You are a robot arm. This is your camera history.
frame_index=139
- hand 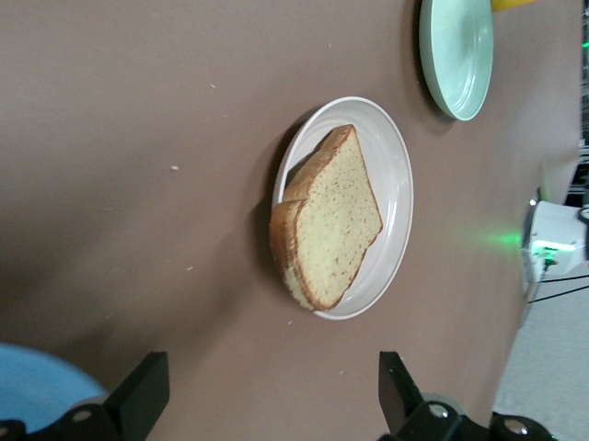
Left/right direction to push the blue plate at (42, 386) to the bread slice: right.
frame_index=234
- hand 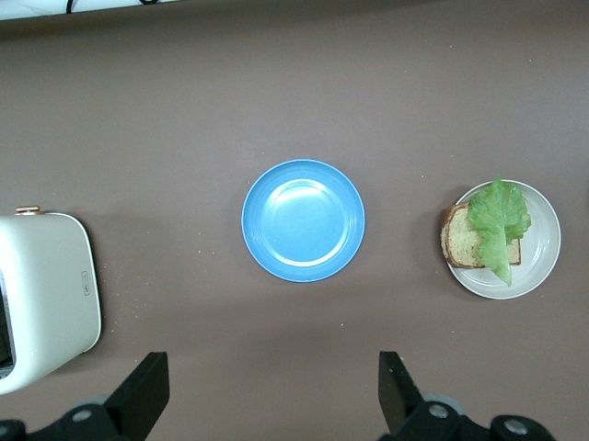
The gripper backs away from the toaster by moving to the right.
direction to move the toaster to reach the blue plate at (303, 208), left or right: right
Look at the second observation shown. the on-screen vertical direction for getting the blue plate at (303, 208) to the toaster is down
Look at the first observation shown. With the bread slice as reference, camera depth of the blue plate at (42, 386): closer.
